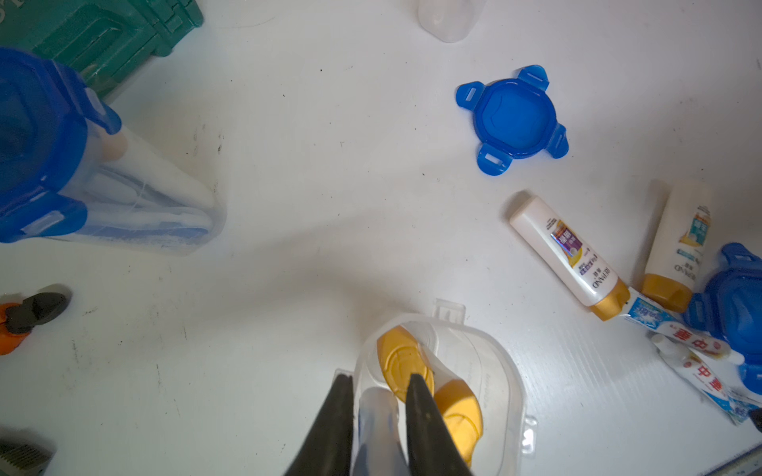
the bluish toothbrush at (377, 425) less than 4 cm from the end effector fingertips Yes
